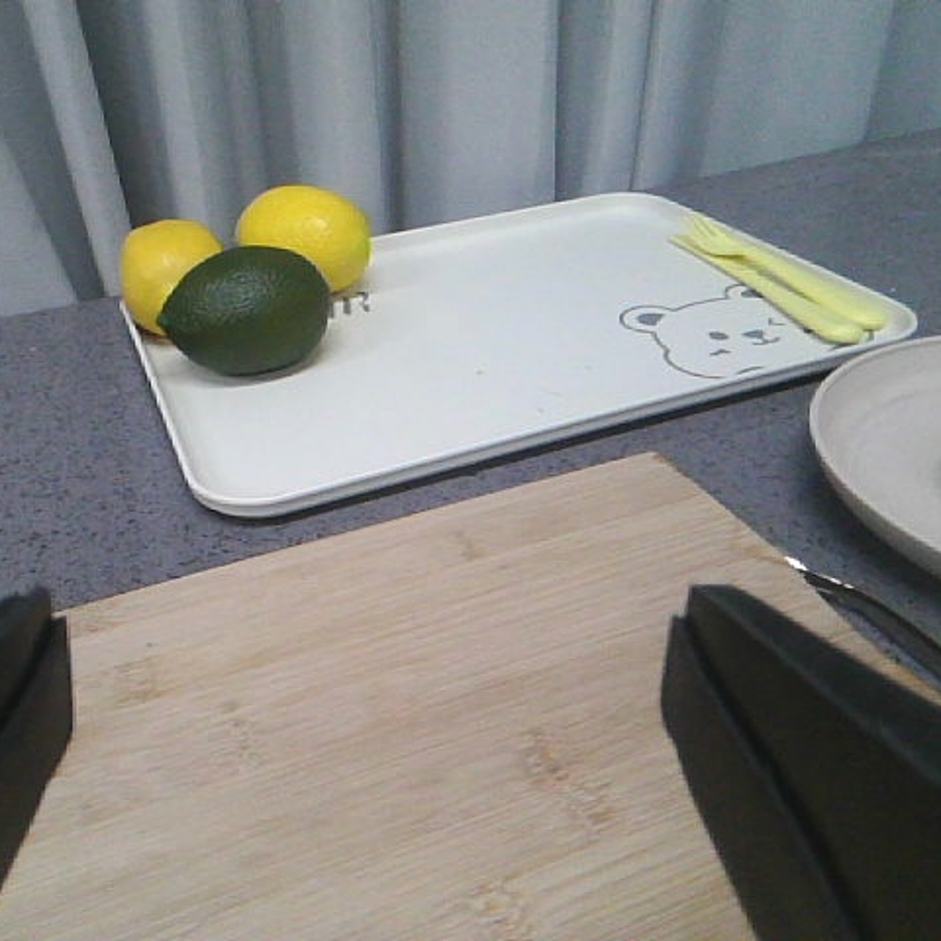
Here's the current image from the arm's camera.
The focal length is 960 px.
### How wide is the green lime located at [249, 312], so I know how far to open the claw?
7.3 cm

